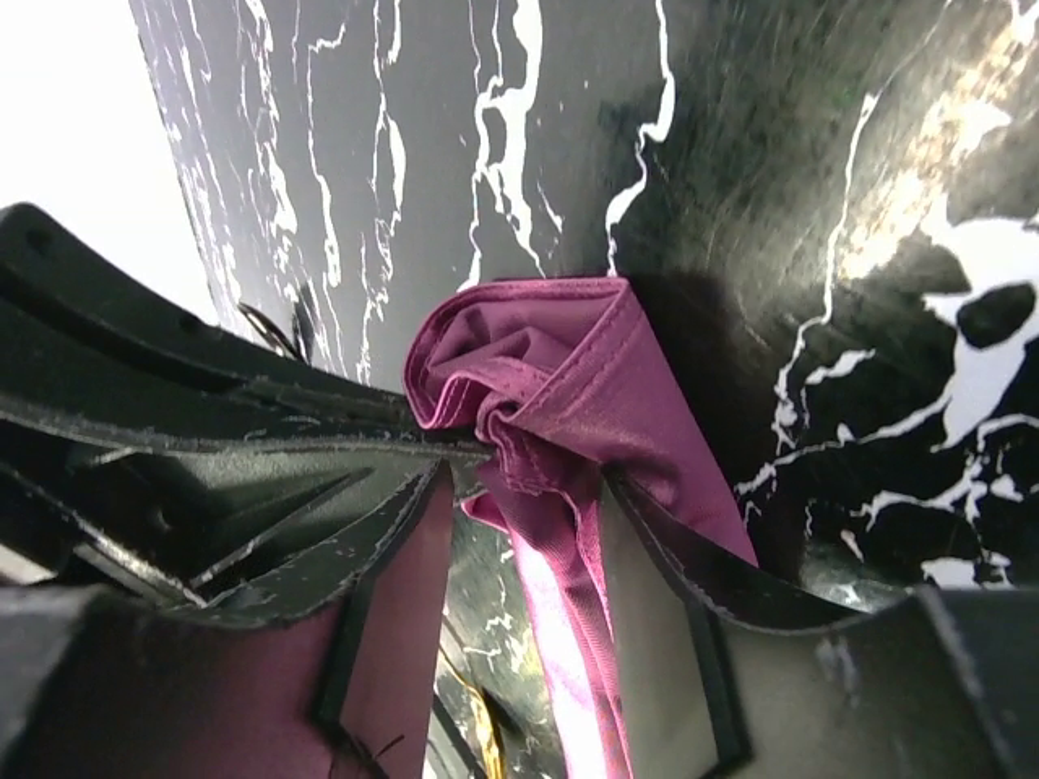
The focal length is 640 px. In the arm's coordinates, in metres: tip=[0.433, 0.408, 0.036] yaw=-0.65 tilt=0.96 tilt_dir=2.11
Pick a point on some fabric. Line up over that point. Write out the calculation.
Fabric: at (504, 348)
Where the gripper would land: (592, 443)
Offset right in the image: about -0.011 m
Offset up in the image: about 0.029 m
Image right, in the arm's axes = (cos(yaw), sin(yaw)) = (cos(-0.65), sin(-0.65)) = (0.796, -0.605)
Image up, in the arm's axes = (-sin(yaw), cos(yaw)) = (0.605, 0.796)
Move = offset right * image right + offset up * image up = -0.011 * (0.796, -0.605) + 0.029 * (0.605, 0.796) = (0.009, 0.030) m
Target = tip + move = (0.433, 0.408) + (0.009, 0.030) = (0.442, 0.438) m
Distance to move = sqrt(0.009^2 + 0.030^2) = 0.031 m
Lined up already (within 0.02 m)? 0.031 >= 0.02, so no
